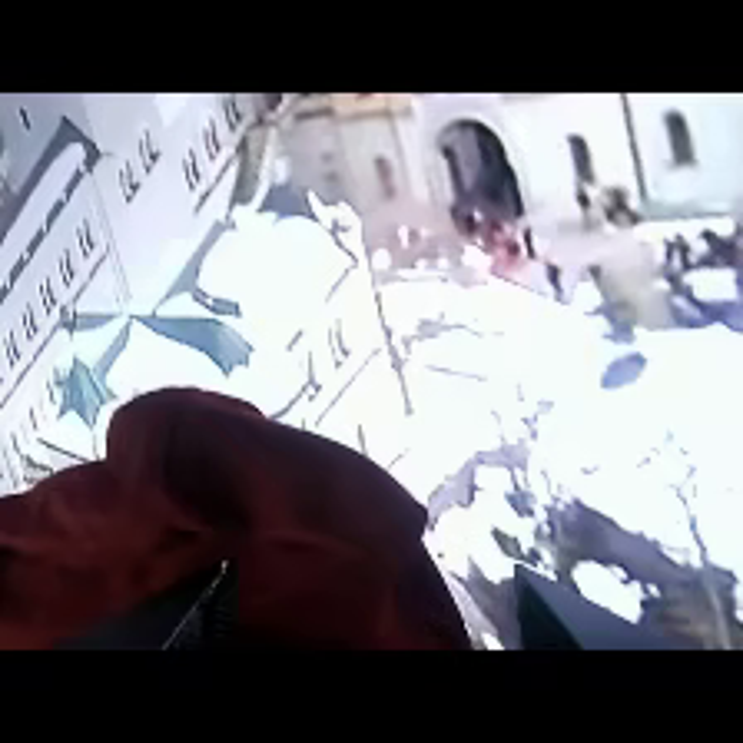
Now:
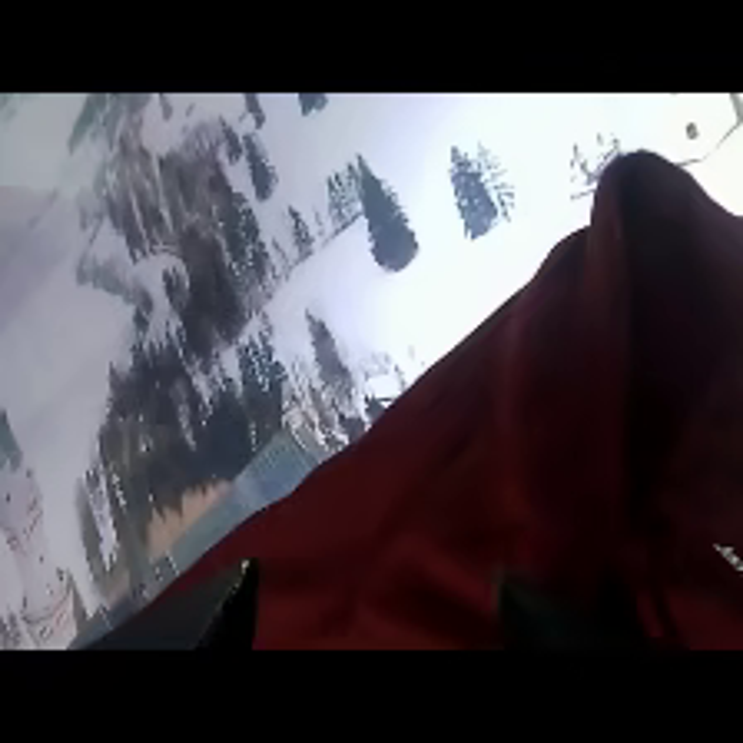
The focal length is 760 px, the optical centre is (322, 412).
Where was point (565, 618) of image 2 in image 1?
on the gripper
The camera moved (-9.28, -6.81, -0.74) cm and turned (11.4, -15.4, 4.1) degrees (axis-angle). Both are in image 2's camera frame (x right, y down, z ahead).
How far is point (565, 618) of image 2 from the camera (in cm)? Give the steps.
Match in image 1: it moves with the camera, so can't triangulate
Estimated depth ≈ 15.1 cm
